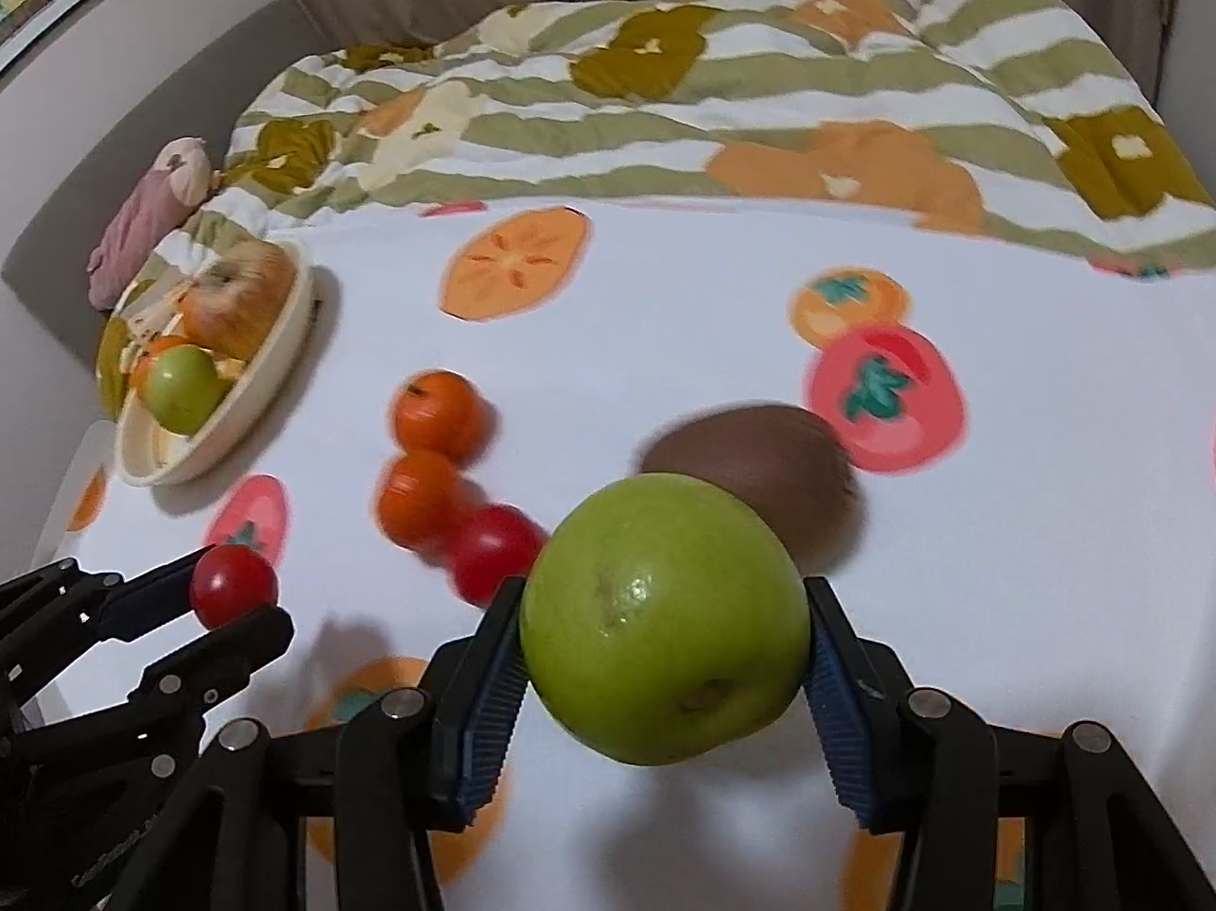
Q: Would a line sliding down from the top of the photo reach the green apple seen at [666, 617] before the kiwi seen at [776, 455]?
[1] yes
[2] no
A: 2
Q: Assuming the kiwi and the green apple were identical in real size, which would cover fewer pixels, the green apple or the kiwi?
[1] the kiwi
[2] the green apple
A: 1
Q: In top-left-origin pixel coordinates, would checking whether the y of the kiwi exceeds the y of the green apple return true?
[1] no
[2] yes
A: 1
